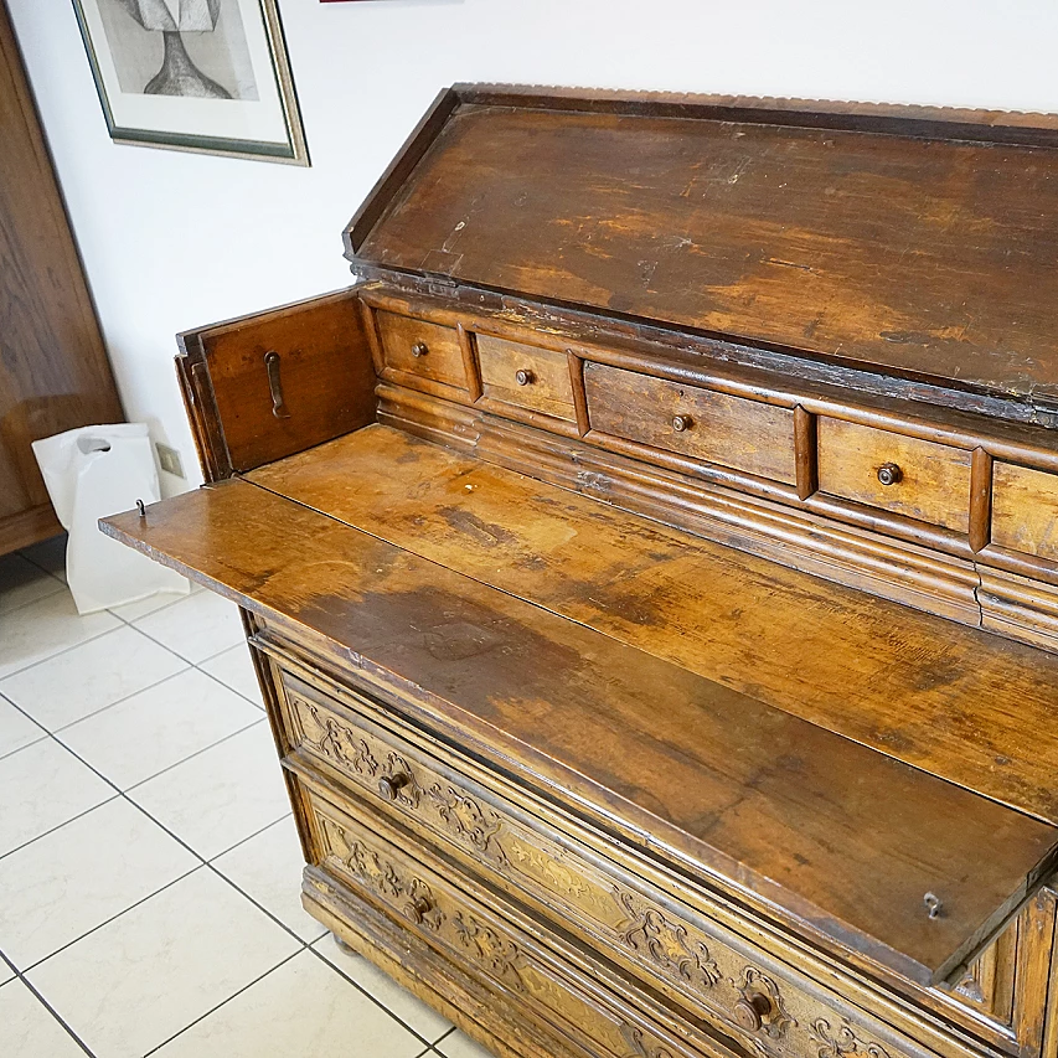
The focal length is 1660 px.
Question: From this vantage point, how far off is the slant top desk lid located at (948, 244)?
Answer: around 1.79 m

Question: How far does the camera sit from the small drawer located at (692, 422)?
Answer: around 1.97 m

